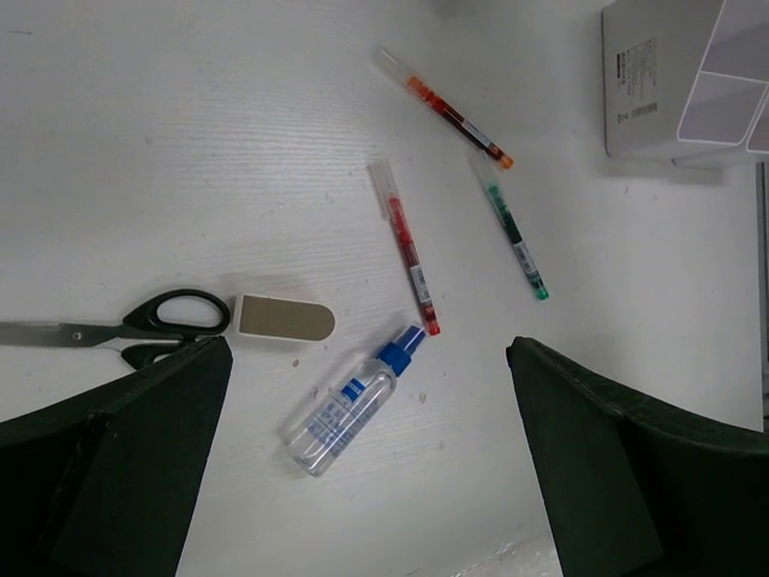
If I put my fingers on the right side of the scissors, from the camera's view, are they between the scissors and the blue-capped bottle at (329, 429)?
yes
In the camera image, which way should you move to go from the scissors toward the blue-capped bottle at (329, 429), right or left?
right
Trimming the image from the bottom edge upward, which of the blue-capped bottle at (329, 429) or the scissors stays visible longer?
the scissors
